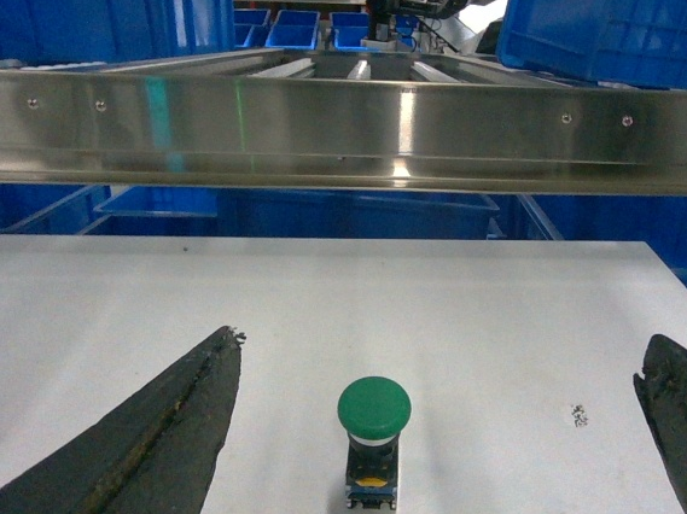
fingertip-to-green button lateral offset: left by 2.0 centimeters
